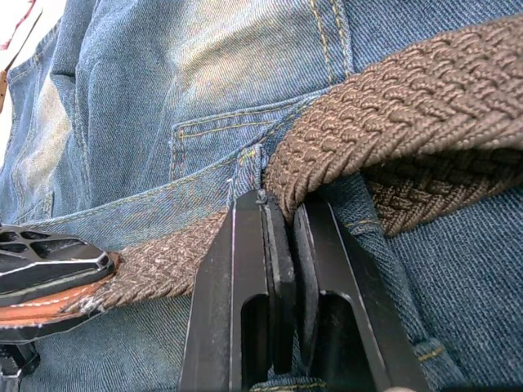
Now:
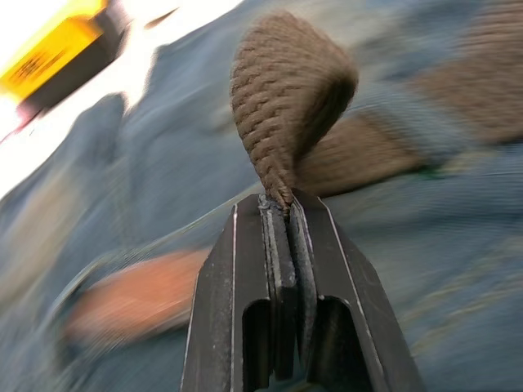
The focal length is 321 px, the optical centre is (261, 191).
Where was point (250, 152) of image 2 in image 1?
moved
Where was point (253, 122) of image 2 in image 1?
moved
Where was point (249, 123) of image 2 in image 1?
moved
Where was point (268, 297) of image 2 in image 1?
on the gripper
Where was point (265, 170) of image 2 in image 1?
moved
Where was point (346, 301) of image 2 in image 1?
on the gripper
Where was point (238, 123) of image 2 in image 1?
moved
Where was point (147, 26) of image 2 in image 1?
out of view
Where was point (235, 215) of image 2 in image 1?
on the gripper
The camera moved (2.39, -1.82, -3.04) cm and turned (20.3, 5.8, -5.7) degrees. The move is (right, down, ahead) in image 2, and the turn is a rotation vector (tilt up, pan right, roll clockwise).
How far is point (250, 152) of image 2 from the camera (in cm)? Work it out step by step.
In image 1: it moved, so can't triangulate
Depth ≈ 8.6 cm
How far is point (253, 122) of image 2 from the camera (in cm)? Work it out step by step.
In image 1: it moved, so can't triangulate
Depth ≈ 8.6 cm
